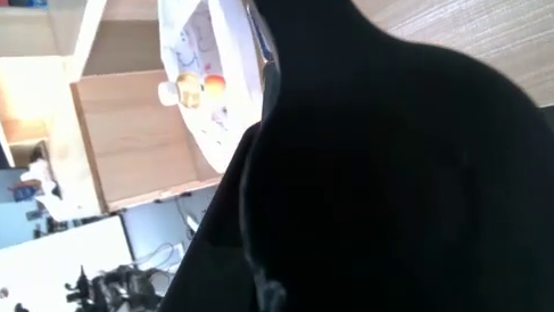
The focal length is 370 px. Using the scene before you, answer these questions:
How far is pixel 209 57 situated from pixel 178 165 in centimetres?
41.2

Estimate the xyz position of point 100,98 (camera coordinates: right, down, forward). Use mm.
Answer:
(-442, -146, 952)

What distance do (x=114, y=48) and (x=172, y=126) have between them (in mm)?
245

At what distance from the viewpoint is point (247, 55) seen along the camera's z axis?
24.02 inches

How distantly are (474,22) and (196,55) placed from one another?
485 millimetres

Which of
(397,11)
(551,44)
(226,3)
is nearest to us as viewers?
(551,44)

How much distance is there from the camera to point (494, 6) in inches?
13.76

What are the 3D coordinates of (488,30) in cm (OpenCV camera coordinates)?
(21.3, -12.7, 35.9)

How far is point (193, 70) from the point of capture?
0.695 metres

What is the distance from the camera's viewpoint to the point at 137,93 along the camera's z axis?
3.278 feet

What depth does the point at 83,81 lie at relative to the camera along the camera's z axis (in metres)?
0.933

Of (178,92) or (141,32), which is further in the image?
(141,32)

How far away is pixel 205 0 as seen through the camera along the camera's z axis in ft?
2.106

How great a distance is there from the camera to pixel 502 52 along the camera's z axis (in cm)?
35.2

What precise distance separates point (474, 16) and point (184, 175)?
84.0 centimetres

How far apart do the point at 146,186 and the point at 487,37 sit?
0.858 meters

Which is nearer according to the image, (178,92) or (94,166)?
(178,92)

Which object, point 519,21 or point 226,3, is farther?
point 226,3

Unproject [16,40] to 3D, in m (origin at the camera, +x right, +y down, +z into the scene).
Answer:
(-0.602, -0.268, 0.880)

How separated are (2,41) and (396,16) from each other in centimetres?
88.3

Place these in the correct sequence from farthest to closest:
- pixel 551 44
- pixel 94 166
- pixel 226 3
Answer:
pixel 94 166 > pixel 226 3 > pixel 551 44

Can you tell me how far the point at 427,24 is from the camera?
41.1 centimetres

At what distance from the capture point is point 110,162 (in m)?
0.950
